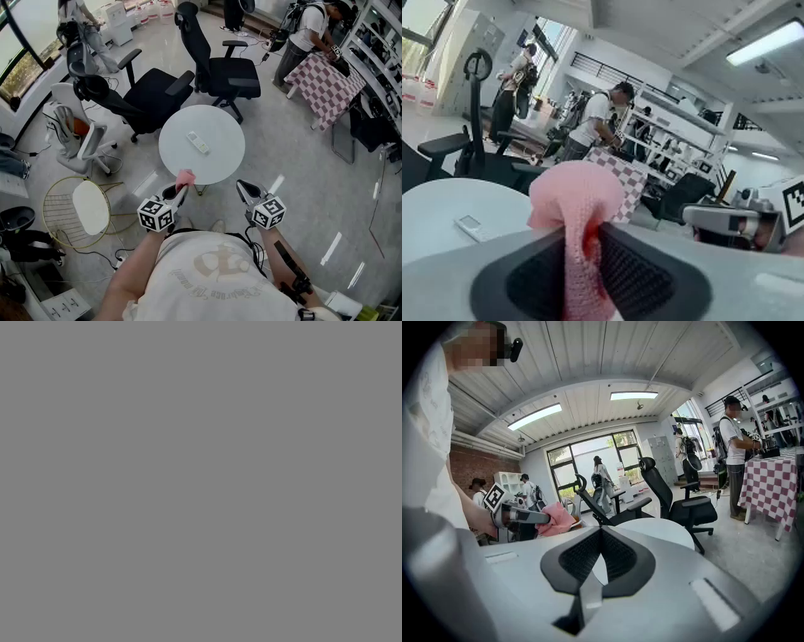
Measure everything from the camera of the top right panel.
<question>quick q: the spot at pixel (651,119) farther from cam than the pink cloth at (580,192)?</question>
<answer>yes</answer>
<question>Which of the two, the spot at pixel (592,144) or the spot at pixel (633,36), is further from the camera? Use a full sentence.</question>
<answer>Between the spot at pixel (633,36) and the spot at pixel (592,144), the one that lies farther from the camera is the spot at pixel (633,36).</answer>
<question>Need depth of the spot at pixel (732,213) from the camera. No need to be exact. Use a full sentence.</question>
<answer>The spot at pixel (732,213) appears at a camera distance of 0.2 m.</answer>
